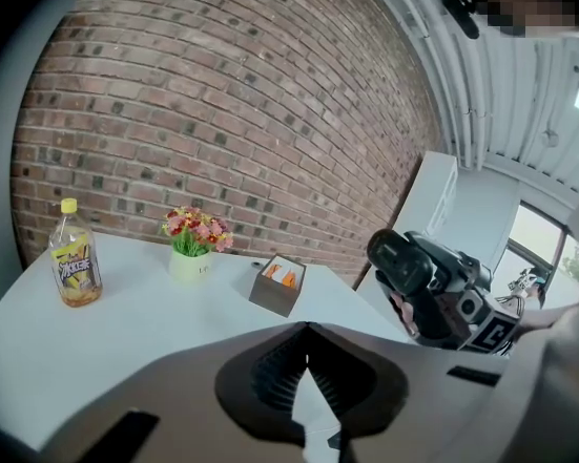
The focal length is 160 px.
**Tell which is farther away: the point at (x=343, y=288) or the brick wall near (x=233, y=114).**
Of the pair the point at (x=343, y=288) and the brick wall near (x=233, y=114), the one farther out is the point at (x=343, y=288).

**Which is more close to camera, the point at (x=203, y=289) or the point at (x=420, y=142)?**
Checking the point at (x=203, y=289) against the point at (x=420, y=142), the one with less depth is the point at (x=203, y=289).

**The point at (x=249, y=121) is less than 100 cm from camera, true?**
yes

**Do you think the point at (x=291, y=254) or the point at (x=375, y=213) is closer to the camera?**
Depth-wise, of the point at (x=291, y=254) and the point at (x=375, y=213), the nearer is the point at (x=291, y=254).

